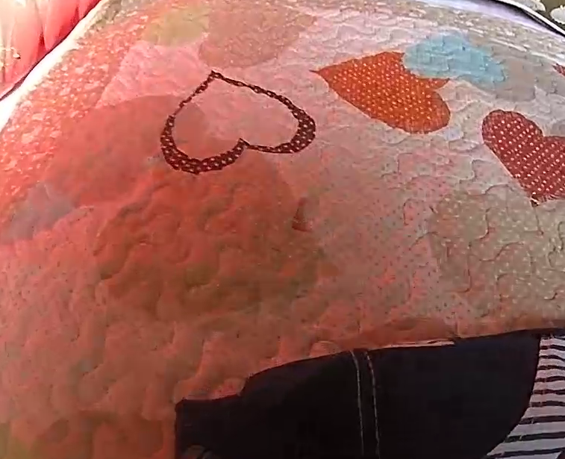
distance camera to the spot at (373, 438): 6 inches
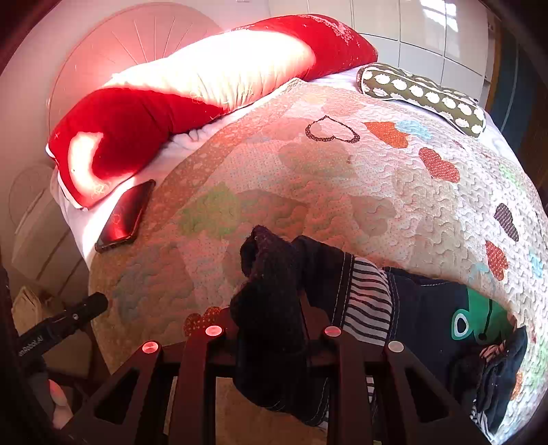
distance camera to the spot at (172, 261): 8 inches
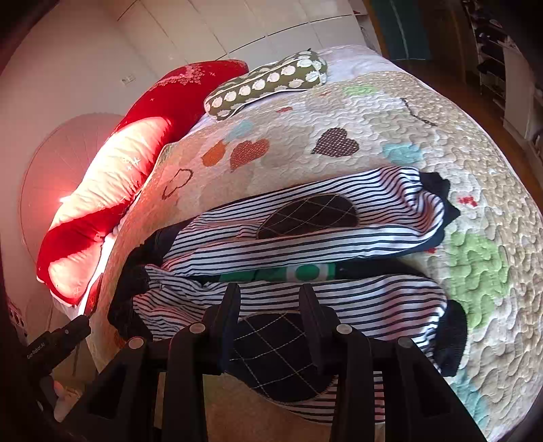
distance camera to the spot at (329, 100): 15 inches
